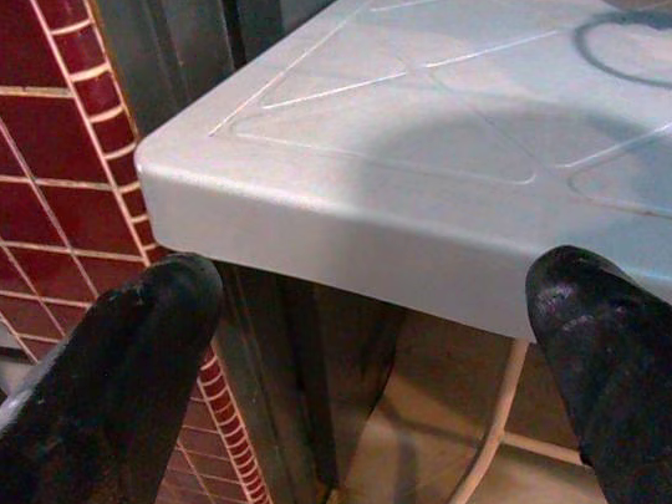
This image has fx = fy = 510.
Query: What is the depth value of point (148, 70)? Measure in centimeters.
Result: ~24.8 centimeters
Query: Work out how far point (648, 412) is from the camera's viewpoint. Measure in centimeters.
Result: ~6.5 centimeters
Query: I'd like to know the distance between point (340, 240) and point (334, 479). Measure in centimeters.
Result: ~71.2 centimeters
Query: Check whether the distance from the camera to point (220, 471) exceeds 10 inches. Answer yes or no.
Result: yes
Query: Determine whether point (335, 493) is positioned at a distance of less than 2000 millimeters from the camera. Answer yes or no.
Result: yes
